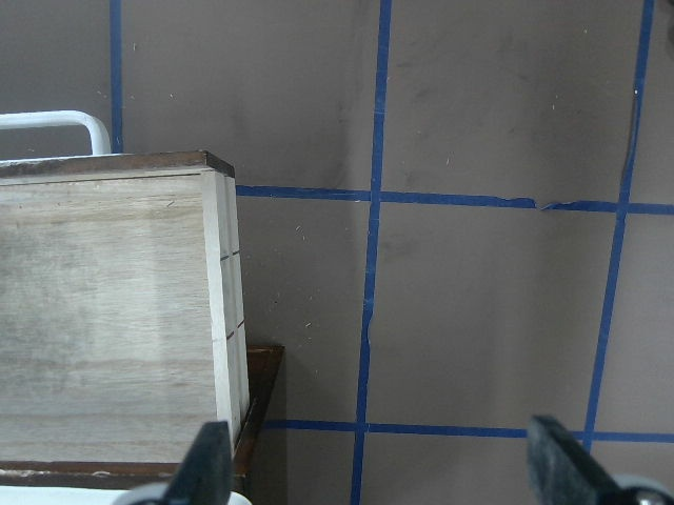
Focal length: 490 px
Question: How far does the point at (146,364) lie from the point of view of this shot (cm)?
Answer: 35.9

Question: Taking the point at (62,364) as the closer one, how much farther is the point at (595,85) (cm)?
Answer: 8.9

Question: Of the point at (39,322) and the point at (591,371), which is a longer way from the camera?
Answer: point at (591,371)

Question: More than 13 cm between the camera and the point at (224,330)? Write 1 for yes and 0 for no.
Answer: 1

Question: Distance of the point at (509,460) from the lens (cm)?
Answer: 51.3

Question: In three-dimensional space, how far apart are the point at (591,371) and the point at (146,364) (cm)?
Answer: 42.3

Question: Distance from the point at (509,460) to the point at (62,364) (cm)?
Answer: 43.4

